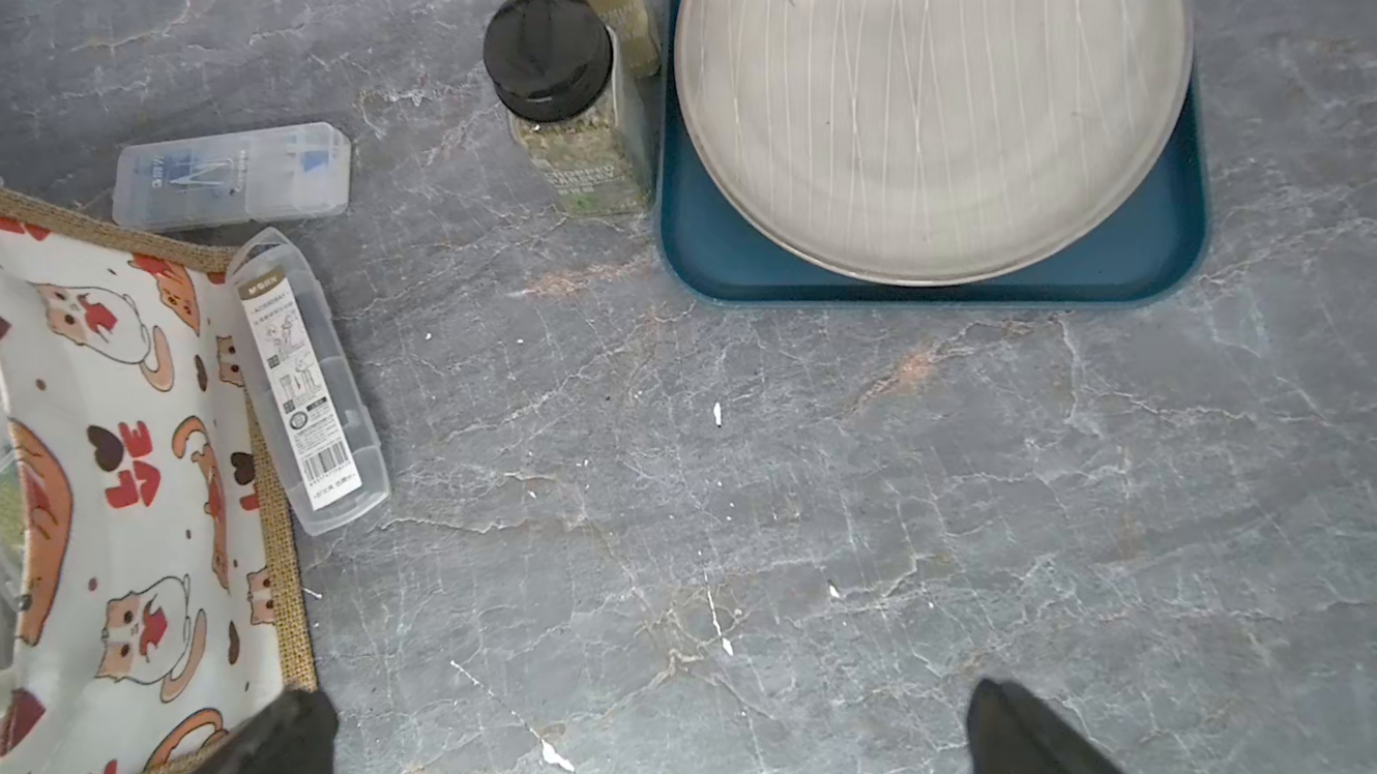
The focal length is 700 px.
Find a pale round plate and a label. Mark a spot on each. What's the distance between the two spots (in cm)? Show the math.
Pale round plate: pixel (932, 46), depth ≈ 30.6 cm
Label: pixel (296, 382), depth ≈ 32.9 cm
Offset across the image ≈ 32.3 cm
Depth offset = 32.9 - 30.6 = 2.3 cm
Distance = √(offset across the image² + depth offset²) = √(32.3² + 2.3²) = 32.4 cm
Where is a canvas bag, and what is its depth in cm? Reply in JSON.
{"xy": [179, 631], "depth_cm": 24.8}
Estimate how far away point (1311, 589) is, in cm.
25.7
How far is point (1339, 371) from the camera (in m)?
0.268
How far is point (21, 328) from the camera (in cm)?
21.8
